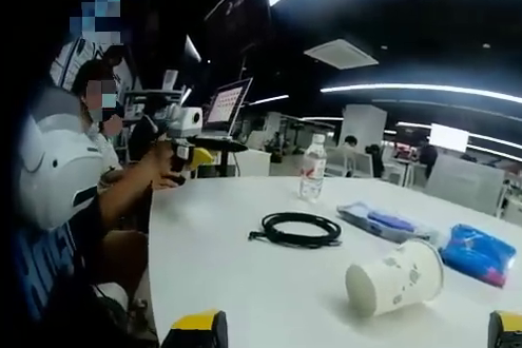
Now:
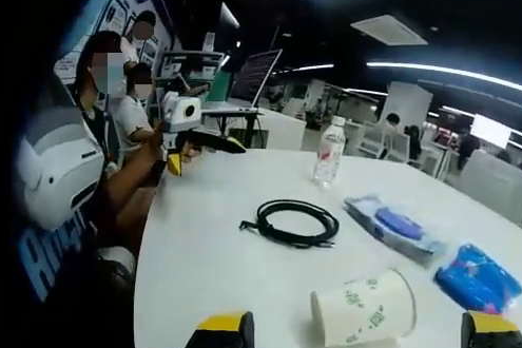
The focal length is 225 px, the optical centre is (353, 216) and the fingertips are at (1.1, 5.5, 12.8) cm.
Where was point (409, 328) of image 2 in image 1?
[439, 286]
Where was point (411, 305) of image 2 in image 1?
[439, 265]
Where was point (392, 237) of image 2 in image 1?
[390, 231]
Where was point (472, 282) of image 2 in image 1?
[471, 253]
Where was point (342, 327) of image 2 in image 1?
[387, 287]
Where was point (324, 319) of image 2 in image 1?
[372, 281]
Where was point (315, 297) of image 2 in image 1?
[355, 270]
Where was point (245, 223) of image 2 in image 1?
[253, 233]
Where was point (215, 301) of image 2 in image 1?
[244, 294]
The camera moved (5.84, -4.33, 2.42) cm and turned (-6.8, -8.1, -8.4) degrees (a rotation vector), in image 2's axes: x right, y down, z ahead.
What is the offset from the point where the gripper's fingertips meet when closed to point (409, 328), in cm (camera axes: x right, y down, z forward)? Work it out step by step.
In image 1: (439, 286)
Lens distortion: large, but it has little effect on this depth
Without the rotation = (439, 286) rotated by (6.8, 8.1, 8.4) degrees = (464, 275)
Shift in x = 464 − 409 = 55 px
Pixels from centre = 464 − 353 = 111 px
Depth = (focal length × move right − pixels from centre × move ahead) ÷ shift = (225 × 5.84 − 111 × 2.42) ÷ 55 = (1314 − 268.62) ÷ 55 = 1045.38 ÷ 55 = 19.0 cm
Right of the camera ≈ 5.3 cm
Down from the camera ≈ 10.7 cm
From the fingertips = (right, down, depth) − fingertips = (5.3, 10.7, 19.0) − (1.1, 5.5, 12.8) = (4.2, 5.2, 6.2) cm
Between the fingers? no
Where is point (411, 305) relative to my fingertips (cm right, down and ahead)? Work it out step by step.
In image 1: (439, 265)
Lens distortion: small
Without the rotation = (439, 265) rotated by (6.8, 8.1, 8.4) degrees = (469, 255)
Shift in x = 469 − 411 = 58 px
Pixels from centre = 469 − 353 = 116 px
Depth = (focal length × move right − pixels from centre × move ahead) ÷ shift = (225 × 5.84 − 116 × 2.42) ÷ 58 = (1314 − 280.72) ÷ 58 = 1033.28 ÷ 58 = 17.8 cm
Right of the camera ≈ 5.0 cm
Down from the camera ≈ 7.6 cm
From the fingertips = (right, down, depth) − fingertips = (5.0, 7.6, 17.8) − (1.1, 5.5, 12.8) = (3.9, 2.1, 5.0) cm
Between the fingers? no
